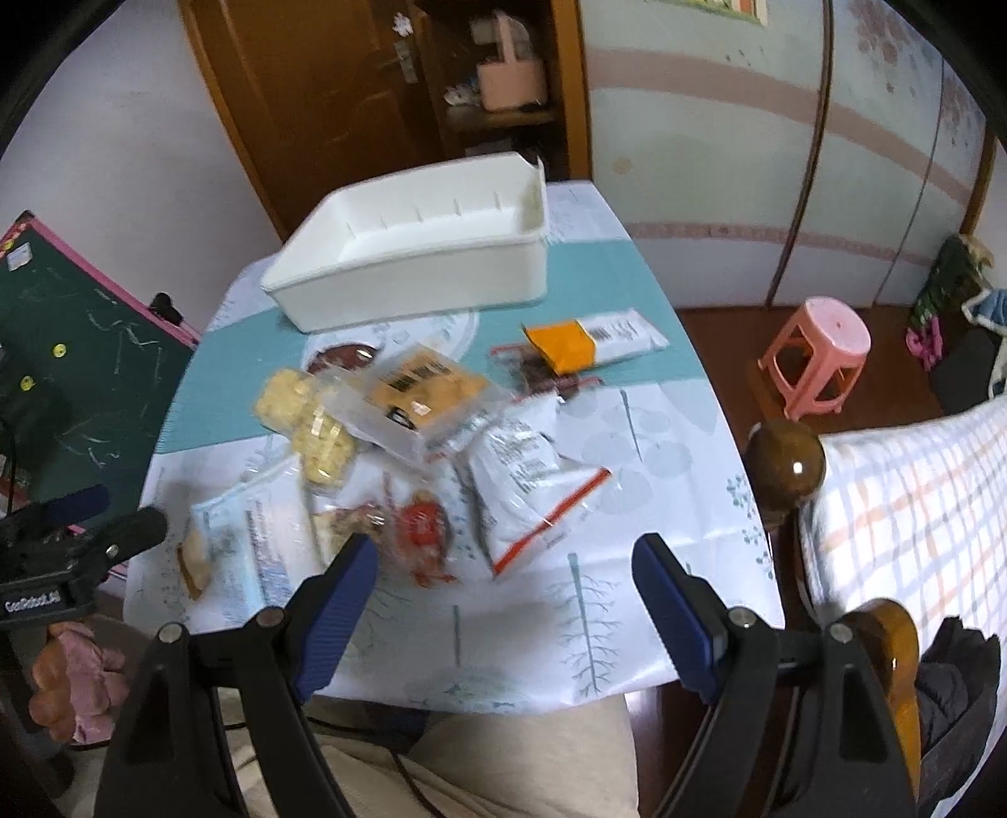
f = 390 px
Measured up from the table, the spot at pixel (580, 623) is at 0 cm.
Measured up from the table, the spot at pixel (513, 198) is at 2 cm.
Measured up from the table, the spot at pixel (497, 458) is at 6 cm.
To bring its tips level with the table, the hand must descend 13 cm.
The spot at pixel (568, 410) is 0 cm above the table.
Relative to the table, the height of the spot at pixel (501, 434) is 6 cm.
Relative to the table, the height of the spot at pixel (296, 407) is 3 cm.
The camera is 25 cm above the table.
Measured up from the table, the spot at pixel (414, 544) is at 4 cm.
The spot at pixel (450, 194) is 4 cm above the table.
